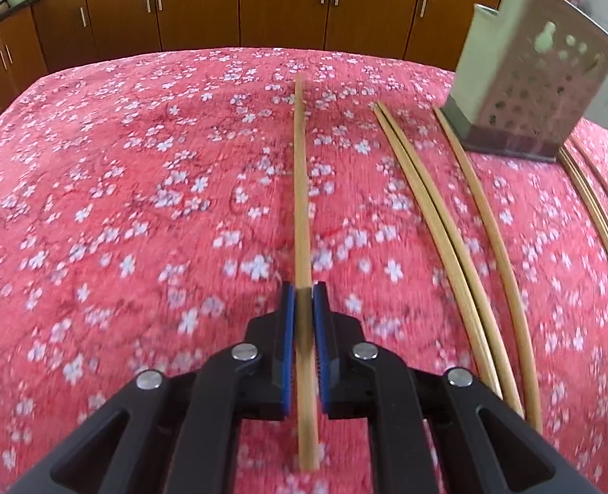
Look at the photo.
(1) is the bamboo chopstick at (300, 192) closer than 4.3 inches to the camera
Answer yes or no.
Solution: no
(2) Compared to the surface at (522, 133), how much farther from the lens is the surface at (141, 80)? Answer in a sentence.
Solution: The range offset of the surface at (141, 80) beyond the surface at (522, 133) is 1.5 inches.
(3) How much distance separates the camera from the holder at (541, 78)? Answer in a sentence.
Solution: Relative to the camera, the holder at (541, 78) sits at a depth of 5.7 inches.
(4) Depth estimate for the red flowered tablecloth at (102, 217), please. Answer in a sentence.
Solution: The red flowered tablecloth at (102, 217) is at a depth of 5.6 inches.
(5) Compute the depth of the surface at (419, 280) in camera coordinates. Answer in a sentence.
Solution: Measured from the camera, the surface at (419, 280) is 5.5 inches away.
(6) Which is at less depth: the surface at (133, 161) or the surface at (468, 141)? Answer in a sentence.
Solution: Depth-wise, of the surface at (133, 161) and the surface at (468, 141), the nearer is the surface at (133, 161).
